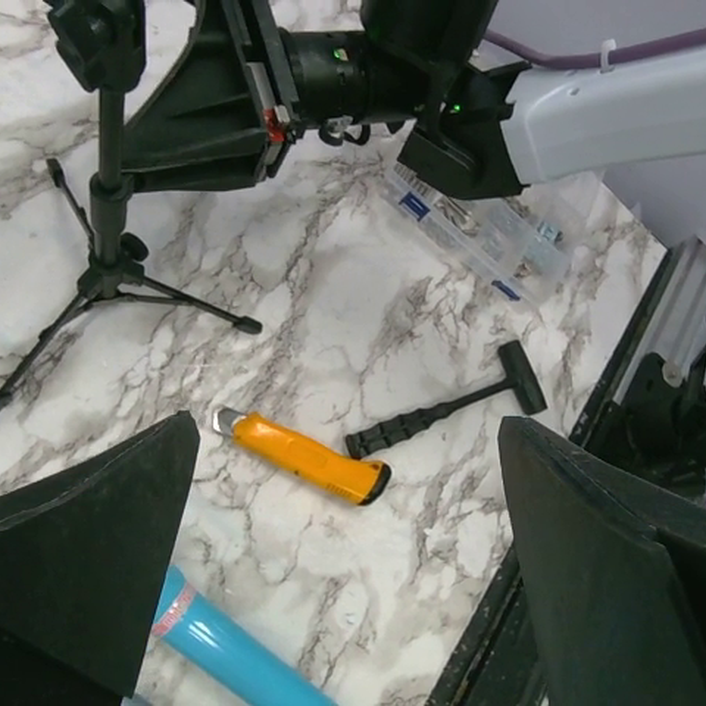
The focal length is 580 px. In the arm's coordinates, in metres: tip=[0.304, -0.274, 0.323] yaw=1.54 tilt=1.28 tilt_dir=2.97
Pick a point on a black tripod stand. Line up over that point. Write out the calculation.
Black tripod stand: pixel (102, 47)
Where the gripper would land: (199, 530)
Offset right in the picture ≈ -0.080 m
Offset up in the picture ≈ 0.134 m
Picture right, in the arm's axes = (cos(yaw), sin(yaw)) = (cos(1.54), sin(1.54)) = (0.031, 1.000)
Picture up, in the arm's axes = (-sin(yaw), cos(yaw)) = (-1.000, 0.031)
Move = offset right * picture right + offset up * picture up = -0.080 * (0.031, 1.000) + 0.134 * (-1.000, 0.031) = (-0.136, -0.076) m
New position = tip + move = (0.304, -0.274) + (-0.136, -0.076) = (0.168, -0.350) m
Length of the move = sqrt((-0.136)^2 + (-0.076)^2) = 0.156 m
Lined up before moving (within 0.02 m)? 0.156 >= 0.02, so no
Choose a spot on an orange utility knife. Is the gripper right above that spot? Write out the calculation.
Orange utility knife: pixel (358, 481)
Where the gripper would land: (199, 530)
Offset right in the picture ≈ 0.111 m
Offset up in the picture ≈ 0.038 m
Picture right, in the arm's axes = (cos(yaw), sin(yaw)) = (cos(1.54), sin(1.54)) = (0.031, 1.000)
Picture up, in the arm's axes = (-sin(yaw), cos(yaw)) = (-1.000, 0.031)
Move = offset right * picture right + offset up * picture up = 0.111 * (0.031, 1.000) + 0.038 * (-1.000, 0.031) = (-0.035, 0.112) m
New position = tip + move = (0.304, -0.274) + (-0.035, 0.112) = (0.269, -0.162) m
Length of the move = sqrt((-0.035)^2 + 0.112^2) = 0.117 m
Lined up (within 0.02 m)? 0.117 >= 0.02, so no
